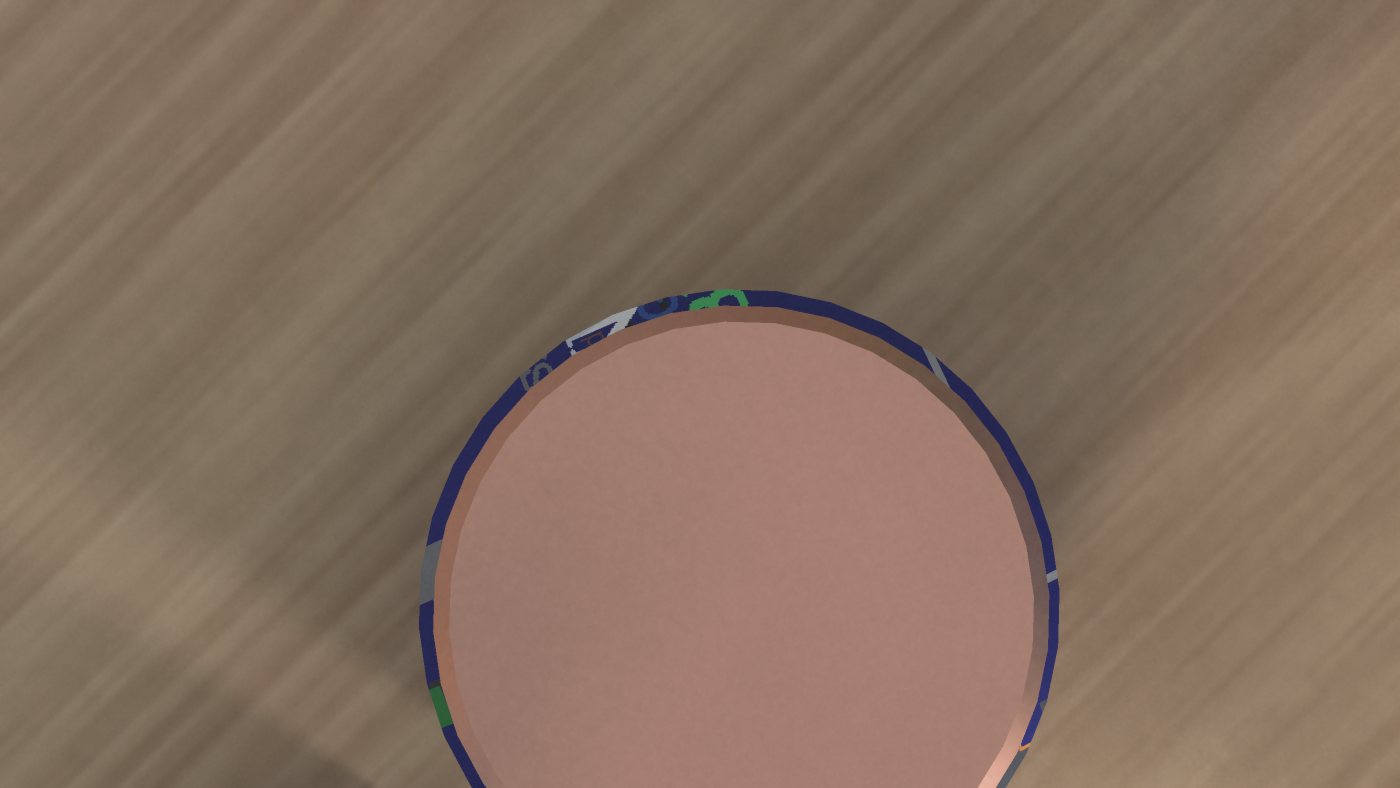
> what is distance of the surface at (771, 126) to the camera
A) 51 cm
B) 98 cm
A
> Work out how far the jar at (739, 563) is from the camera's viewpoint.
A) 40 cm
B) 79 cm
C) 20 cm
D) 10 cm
A
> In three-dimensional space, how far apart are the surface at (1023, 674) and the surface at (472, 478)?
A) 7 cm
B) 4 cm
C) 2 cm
A
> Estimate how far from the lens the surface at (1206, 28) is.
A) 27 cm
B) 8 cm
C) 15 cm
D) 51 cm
D
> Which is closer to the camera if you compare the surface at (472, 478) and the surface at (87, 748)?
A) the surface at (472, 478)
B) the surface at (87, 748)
A
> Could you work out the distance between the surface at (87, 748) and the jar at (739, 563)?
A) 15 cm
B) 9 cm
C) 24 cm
A
